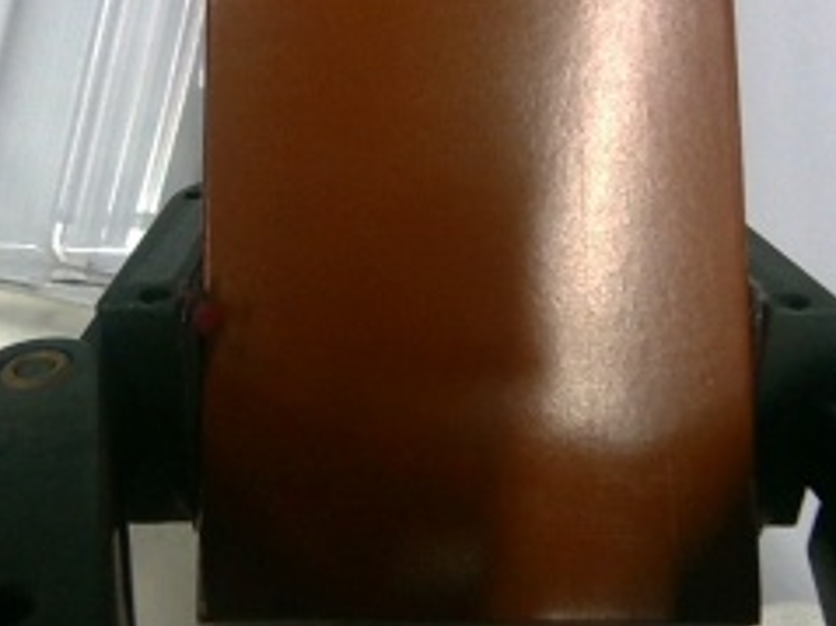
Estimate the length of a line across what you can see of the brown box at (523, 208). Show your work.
Real size ~ 5.5 cm
Edge pixels: (208, 208), (743, 208)
Size in pixels = 743 - 208 = 535 px
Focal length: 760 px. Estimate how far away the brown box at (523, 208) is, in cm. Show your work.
Depth = focal length * real size / size in pixels = 760 * 5.5 / 535 = 7.8 cm
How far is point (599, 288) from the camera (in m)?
0.077
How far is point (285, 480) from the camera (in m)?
0.077
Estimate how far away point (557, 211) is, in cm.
7.8
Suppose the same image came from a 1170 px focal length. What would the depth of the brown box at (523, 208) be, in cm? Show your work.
Depth = focal length * real size / size in pixels = 1170 * 5.5 / 535 = 12.0 cm
